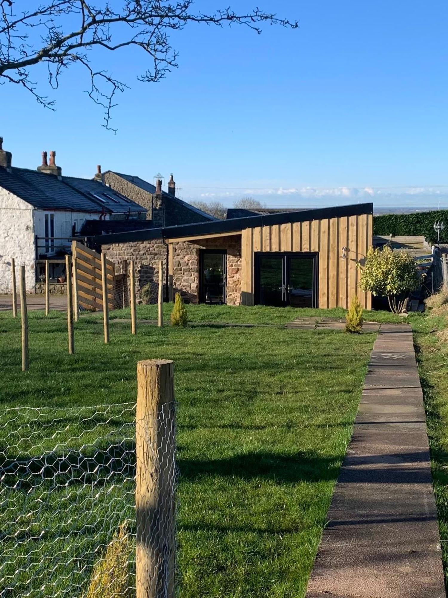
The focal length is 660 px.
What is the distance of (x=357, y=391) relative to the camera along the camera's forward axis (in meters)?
9.44

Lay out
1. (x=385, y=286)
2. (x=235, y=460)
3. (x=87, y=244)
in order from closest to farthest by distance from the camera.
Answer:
(x=235, y=460)
(x=385, y=286)
(x=87, y=244)

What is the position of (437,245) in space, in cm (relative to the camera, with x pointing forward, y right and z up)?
(3475, 1129, 280)

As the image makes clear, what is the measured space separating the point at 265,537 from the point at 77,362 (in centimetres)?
713

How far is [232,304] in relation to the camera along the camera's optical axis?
2350 cm

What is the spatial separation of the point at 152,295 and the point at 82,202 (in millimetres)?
17078

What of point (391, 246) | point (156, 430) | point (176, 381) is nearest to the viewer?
point (156, 430)

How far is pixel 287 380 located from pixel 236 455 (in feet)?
12.8

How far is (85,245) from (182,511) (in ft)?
71.6

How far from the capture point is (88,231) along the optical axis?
3769 cm

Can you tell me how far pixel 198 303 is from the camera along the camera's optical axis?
23.8 metres

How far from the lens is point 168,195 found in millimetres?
46219

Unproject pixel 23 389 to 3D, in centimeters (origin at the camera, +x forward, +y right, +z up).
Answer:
(903, -275, -124)

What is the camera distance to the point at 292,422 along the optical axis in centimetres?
773

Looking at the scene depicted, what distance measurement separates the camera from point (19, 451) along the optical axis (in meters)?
6.33

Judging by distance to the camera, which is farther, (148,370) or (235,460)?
(235,460)

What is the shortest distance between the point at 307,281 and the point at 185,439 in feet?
51.1

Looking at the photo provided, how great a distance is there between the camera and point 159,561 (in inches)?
125

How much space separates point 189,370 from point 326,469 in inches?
197

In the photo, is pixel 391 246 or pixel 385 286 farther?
pixel 391 246

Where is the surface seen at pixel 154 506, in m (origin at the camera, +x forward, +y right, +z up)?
(3.20, -0.34, -1.01)

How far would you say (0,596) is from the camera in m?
3.91

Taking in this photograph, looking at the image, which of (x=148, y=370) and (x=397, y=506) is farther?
(x=397, y=506)
